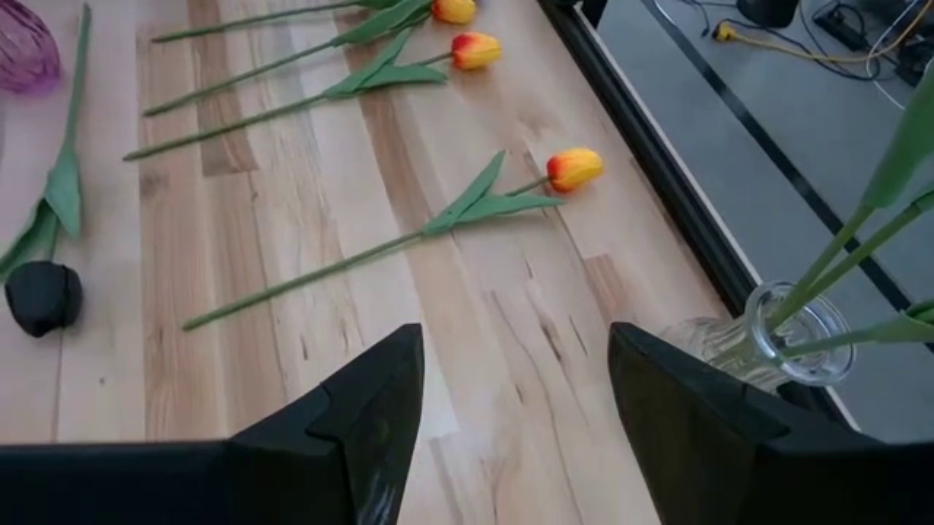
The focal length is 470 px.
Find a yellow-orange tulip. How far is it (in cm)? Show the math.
Location: (575, 166)
Edge pixels: (549, 180), (597, 156)
Size in pixels = sqrt((597 - 549)^2 + (180 - 156)^2) = 54 px
Real size: about 4.4 cm
Depth = focal length * real size / size in pixels = 470 * 4.4 / 54 = 38.3 cm
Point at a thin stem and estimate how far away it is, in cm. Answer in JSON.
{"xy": [299, 56], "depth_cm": 43.2}
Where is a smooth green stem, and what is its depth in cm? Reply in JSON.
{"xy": [199, 31], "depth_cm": 43.1}
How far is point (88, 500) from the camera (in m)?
0.04
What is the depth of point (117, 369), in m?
0.28
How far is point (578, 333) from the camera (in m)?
0.34
